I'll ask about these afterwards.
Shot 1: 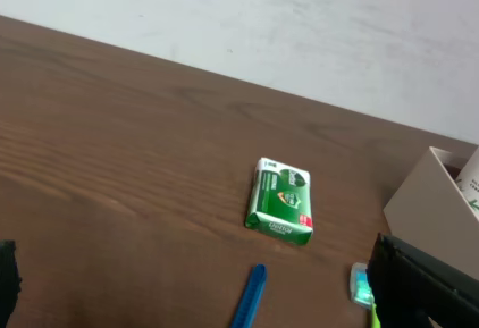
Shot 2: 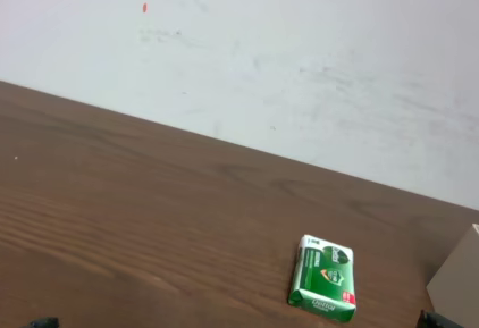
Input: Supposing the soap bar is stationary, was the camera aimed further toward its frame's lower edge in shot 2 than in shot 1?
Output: No.
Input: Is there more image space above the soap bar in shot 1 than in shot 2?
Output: No.
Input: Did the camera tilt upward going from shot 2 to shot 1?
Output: No.
